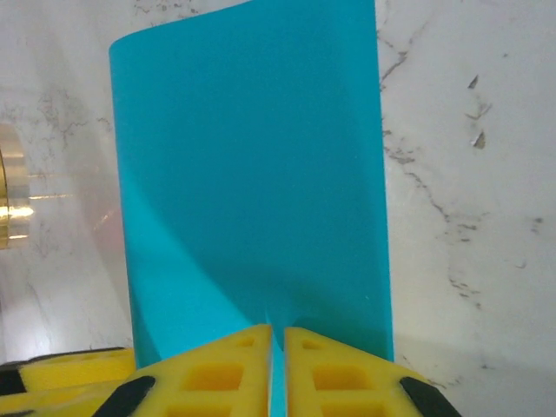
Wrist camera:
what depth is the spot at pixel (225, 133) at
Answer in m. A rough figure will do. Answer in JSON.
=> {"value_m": 0.10}
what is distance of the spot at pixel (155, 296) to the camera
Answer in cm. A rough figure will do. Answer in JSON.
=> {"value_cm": 13}
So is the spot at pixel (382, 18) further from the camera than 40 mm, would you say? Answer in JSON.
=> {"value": true}
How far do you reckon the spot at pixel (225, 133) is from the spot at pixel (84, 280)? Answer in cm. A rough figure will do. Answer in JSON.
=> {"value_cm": 17}
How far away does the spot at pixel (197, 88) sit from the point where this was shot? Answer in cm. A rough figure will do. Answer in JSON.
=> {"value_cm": 10}
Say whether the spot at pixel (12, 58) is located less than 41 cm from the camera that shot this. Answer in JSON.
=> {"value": true}
